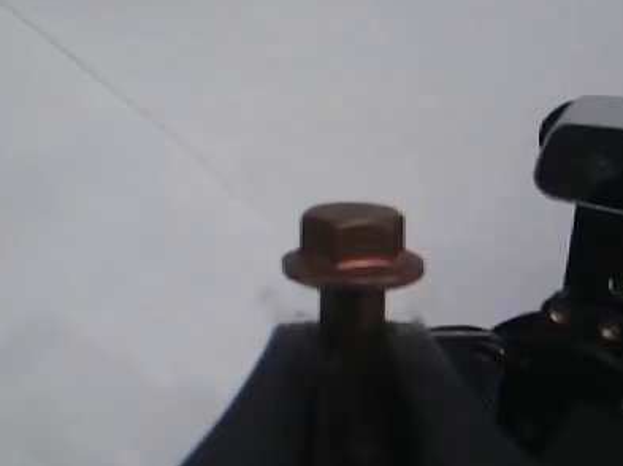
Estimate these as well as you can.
- less depth (the spot at pixel (314, 171) vs the copper bolt near (351, 259)): The copper bolt near (351, 259)
- camera range to the spot at pixel (457, 409): 9.0 centimetres
- distance between the spot at pixel (19, 341) and the copper bolt near (351, 259): 43.9 centimetres
